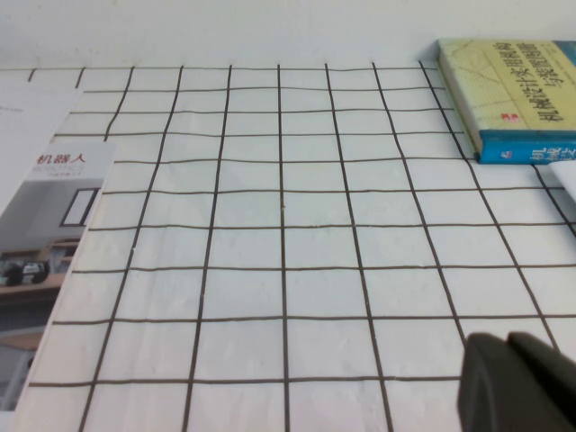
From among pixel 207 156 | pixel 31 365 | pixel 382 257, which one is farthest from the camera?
pixel 207 156

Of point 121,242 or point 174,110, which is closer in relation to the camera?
point 121,242

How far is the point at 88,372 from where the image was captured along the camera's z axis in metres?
0.279

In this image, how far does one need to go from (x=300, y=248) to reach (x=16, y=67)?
1.217ft

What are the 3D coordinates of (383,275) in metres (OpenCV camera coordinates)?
(0.060, 0.029, 0.334)

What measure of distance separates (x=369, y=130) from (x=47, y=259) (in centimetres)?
26.8

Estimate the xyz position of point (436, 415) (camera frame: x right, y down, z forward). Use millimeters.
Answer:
(73, 90, 265)

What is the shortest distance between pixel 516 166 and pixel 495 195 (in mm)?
43

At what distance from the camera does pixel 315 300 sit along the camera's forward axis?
318 millimetres

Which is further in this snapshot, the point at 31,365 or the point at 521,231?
the point at 521,231

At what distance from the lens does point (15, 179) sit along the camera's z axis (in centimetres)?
39.9

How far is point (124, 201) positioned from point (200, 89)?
0.172 metres

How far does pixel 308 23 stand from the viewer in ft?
1.738

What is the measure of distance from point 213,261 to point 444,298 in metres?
0.141

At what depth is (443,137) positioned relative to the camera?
45.2 cm

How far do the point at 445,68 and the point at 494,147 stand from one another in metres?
0.139

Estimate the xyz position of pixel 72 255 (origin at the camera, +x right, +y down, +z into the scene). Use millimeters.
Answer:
(-133, 17, 341)

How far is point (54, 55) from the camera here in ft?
1.771

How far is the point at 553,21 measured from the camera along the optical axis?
0.539m

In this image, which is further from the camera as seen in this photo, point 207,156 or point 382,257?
point 207,156

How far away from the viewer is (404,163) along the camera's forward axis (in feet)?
1.392

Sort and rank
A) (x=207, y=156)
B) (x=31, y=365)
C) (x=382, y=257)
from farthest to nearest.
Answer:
1. (x=207, y=156)
2. (x=382, y=257)
3. (x=31, y=365)

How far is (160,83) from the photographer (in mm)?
519
